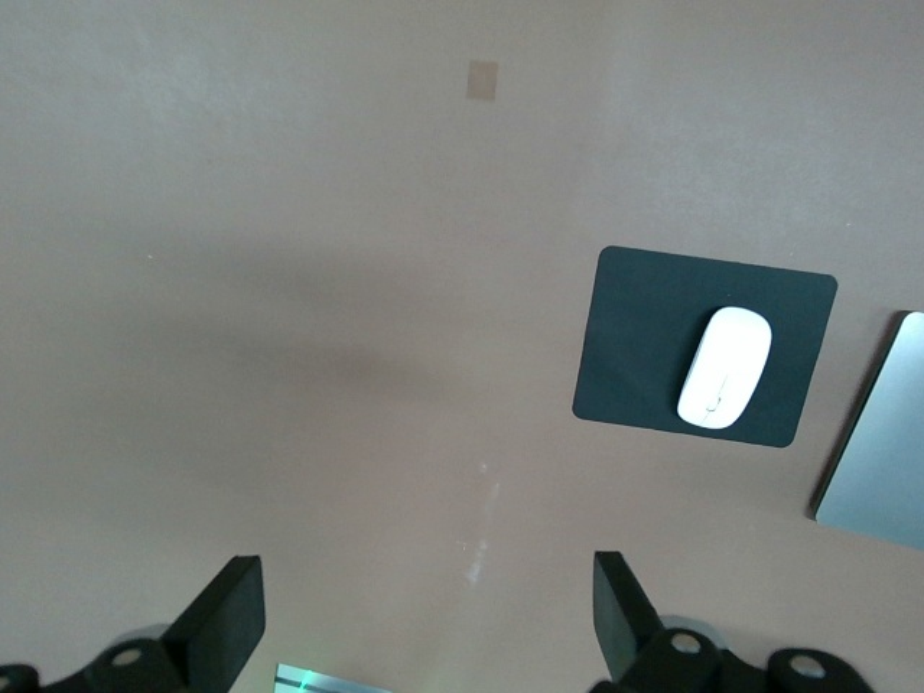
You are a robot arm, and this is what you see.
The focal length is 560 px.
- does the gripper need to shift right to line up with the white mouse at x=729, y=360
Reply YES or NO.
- YES
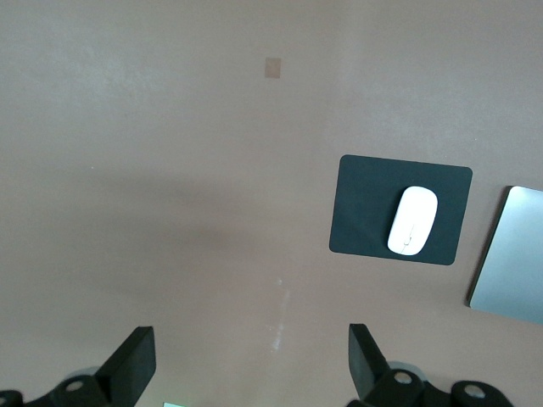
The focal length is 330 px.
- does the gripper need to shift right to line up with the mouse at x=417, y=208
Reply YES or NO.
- YES
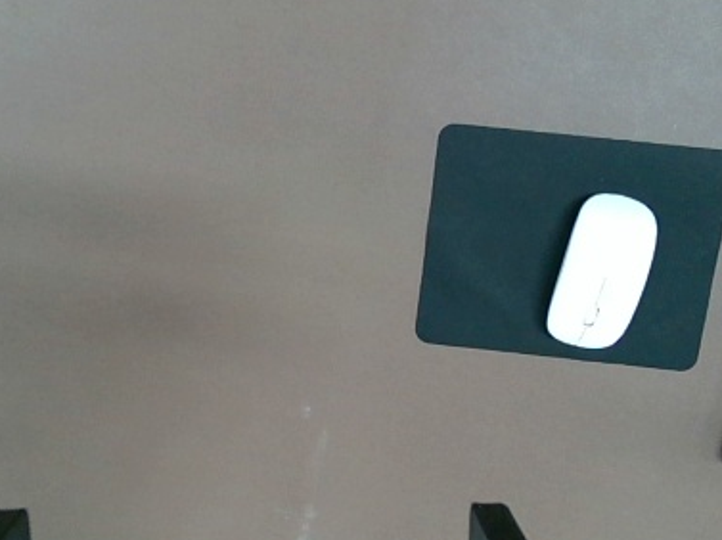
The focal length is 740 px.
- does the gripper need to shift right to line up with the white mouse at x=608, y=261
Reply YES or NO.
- YES
